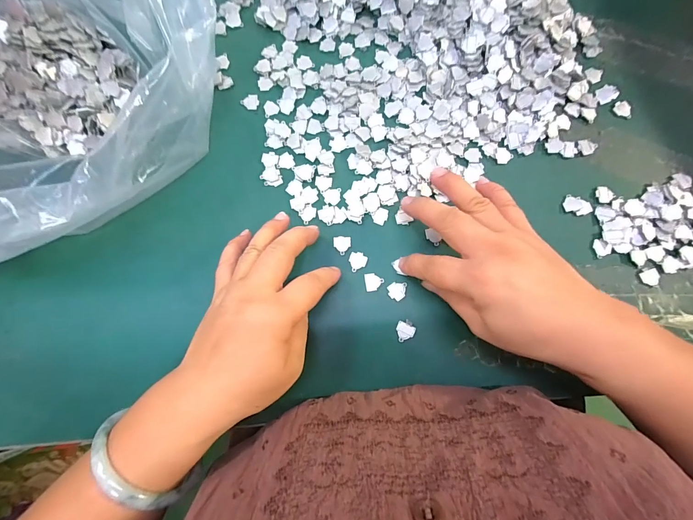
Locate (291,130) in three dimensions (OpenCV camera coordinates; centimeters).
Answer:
(-4.9, -11.4, 29.3)

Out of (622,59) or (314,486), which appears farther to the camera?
(622,59)

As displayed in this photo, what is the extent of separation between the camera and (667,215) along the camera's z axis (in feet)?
0.902

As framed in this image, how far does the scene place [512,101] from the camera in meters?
0.287

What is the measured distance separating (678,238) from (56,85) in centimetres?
51.5

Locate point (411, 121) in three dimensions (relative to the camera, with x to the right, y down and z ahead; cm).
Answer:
(5.7, -12.1, 29.1)

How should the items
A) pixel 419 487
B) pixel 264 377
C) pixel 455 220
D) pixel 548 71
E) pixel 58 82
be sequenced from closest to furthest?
pixel 419 487 → pixel 264 377 → pixel 455 220 → pixel 58 82 → pixel 548 71

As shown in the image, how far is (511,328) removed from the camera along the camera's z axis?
0.655ft

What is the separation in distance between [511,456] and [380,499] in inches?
2.73

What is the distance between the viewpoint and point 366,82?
296 millimetres

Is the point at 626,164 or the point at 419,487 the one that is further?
the point at 626,164

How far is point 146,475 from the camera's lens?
189 millimetres

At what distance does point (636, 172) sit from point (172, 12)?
1.317 ft

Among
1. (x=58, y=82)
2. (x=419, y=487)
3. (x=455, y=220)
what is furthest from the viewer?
(x=58, y=82)

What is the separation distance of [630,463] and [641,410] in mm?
58

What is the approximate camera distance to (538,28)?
287mm

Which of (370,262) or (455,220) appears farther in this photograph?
(370,262)

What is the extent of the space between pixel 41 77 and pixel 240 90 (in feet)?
0.494

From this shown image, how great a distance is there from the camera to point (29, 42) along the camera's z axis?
25.6cm

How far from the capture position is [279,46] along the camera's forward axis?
309mm

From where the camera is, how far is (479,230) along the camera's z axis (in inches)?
8.56

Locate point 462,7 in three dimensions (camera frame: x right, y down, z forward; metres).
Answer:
(0.099, -0.217, 0.286)

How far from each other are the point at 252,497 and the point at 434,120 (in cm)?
29.5
